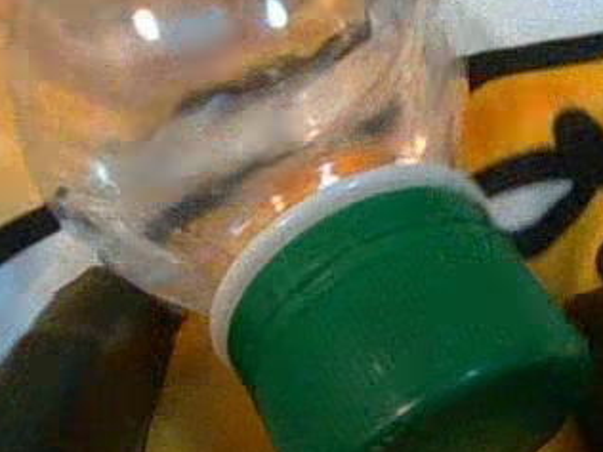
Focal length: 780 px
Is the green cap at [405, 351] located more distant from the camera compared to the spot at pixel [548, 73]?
no
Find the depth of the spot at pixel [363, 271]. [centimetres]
7.0cm
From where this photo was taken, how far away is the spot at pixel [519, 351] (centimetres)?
6.6cm
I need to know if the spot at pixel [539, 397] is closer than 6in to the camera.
yes
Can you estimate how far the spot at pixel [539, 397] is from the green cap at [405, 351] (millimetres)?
15mm
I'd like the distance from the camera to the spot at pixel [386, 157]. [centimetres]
8.1cm
